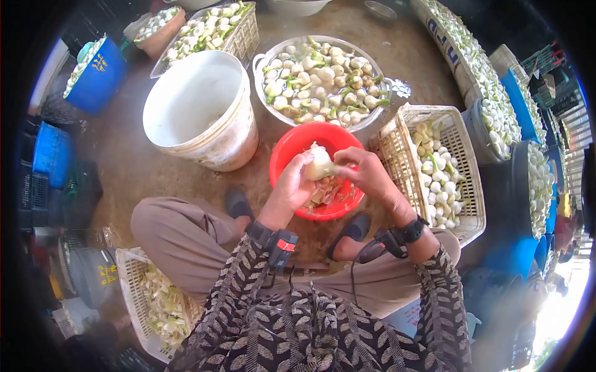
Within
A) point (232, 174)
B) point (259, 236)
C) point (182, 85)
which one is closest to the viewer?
point (259, 236)

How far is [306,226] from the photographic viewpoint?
74.5cm

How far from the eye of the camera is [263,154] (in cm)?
76.5

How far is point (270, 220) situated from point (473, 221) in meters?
0.846

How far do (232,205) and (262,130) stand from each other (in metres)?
0.361

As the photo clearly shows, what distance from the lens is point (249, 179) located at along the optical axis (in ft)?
2.470

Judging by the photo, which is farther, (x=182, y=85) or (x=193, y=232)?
(x=182, y=85)

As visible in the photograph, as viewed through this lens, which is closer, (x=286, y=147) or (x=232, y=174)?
(x=286, y=147)

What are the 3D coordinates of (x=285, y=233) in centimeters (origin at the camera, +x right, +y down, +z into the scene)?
(-3.9, 7.0, 32.0)

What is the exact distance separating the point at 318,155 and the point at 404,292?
0.384m

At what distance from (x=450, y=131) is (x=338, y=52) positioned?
60.4 cm

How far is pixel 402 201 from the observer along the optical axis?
12.14 inches

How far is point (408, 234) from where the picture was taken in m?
0.305

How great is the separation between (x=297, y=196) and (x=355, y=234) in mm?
442

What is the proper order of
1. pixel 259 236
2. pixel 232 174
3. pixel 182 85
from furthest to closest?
pixel 232 174 → pixel 182 85 → pixel 259 236

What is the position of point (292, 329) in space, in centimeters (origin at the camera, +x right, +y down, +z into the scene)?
(-2.1, 19.3, 21.7)

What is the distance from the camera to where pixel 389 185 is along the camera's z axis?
310mm

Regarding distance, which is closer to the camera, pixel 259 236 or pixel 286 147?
pixel 259 236

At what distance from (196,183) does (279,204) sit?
0.581 m

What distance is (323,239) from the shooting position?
75.4 centimetres

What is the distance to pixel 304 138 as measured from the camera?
0.542m

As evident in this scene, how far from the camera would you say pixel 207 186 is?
71.8 centimetres

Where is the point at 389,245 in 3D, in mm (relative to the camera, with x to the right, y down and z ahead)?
(156, 101, 329)
